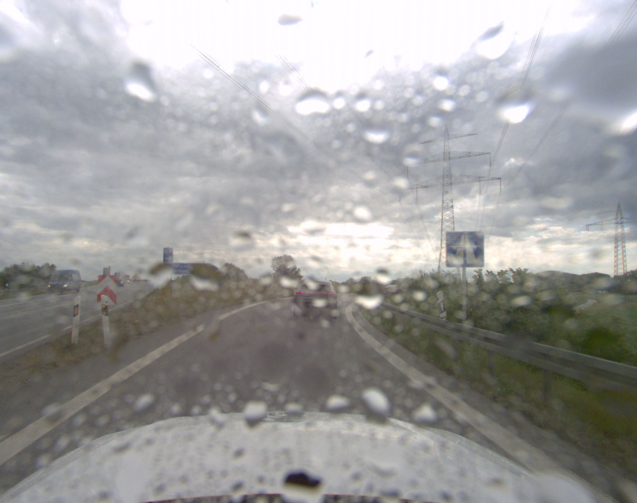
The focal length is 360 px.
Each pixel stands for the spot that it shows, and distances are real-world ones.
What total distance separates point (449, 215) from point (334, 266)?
17.5 ft

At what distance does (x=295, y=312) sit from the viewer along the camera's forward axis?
535 inches

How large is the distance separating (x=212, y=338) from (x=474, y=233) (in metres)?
6.69

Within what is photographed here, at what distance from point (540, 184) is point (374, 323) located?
22.6ft

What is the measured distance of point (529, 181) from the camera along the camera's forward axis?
8656 millimetres

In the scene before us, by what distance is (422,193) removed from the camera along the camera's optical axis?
27.9ft

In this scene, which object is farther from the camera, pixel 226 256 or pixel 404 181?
pixel 226 256

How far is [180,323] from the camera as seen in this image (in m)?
10.5

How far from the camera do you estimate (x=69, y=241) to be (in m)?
8.19

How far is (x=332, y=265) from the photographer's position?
13.9 metres

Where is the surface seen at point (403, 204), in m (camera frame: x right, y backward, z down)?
(1.98, -9.12, -1.09)

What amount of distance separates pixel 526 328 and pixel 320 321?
634 cm

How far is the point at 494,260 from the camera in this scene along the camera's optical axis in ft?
29.6

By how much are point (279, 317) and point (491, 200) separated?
313 inches

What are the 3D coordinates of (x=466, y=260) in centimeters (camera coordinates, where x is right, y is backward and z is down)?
(336, -894, 25)

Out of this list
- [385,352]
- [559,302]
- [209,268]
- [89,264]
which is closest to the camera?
[385,352]

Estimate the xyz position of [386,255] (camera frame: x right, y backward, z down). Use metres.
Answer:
(1.61, -9.23, 0.12)

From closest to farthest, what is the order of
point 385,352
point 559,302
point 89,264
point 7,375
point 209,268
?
point 7,375
point 385,352
point 89,264
point 559,302
point 209,268

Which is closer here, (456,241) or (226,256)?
(456,241)

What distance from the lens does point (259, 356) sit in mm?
6772

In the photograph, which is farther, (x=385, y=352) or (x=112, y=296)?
(x=112, y=296)

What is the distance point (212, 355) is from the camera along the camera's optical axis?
256 inches

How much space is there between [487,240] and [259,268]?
51.5 ft
